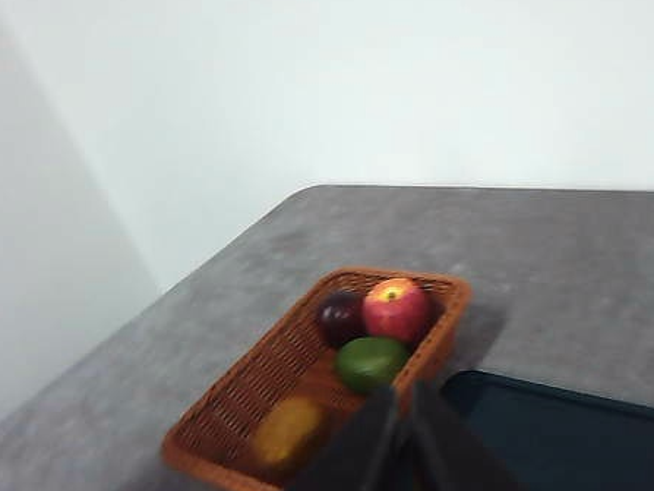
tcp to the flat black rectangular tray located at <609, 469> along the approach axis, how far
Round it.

approx. 12 in

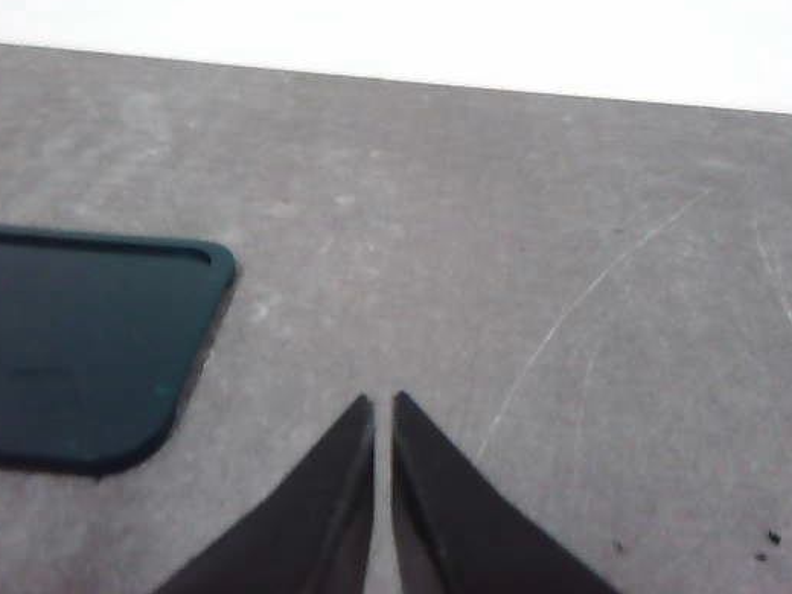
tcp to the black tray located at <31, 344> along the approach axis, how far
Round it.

approx. 7 in

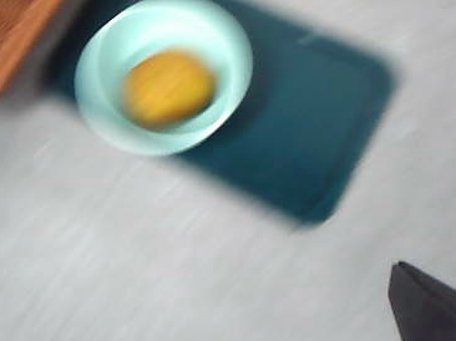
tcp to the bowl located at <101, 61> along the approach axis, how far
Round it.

approx. 13 in

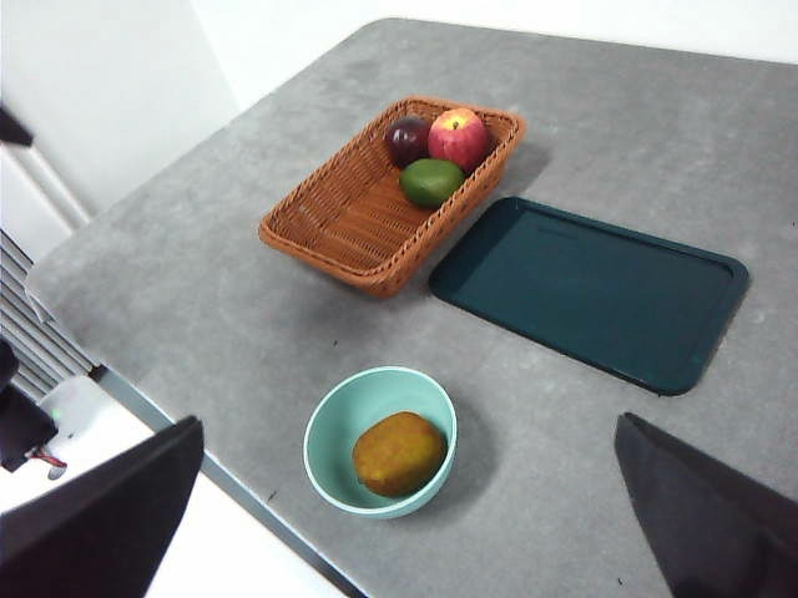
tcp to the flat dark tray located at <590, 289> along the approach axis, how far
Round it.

approx. 16 in

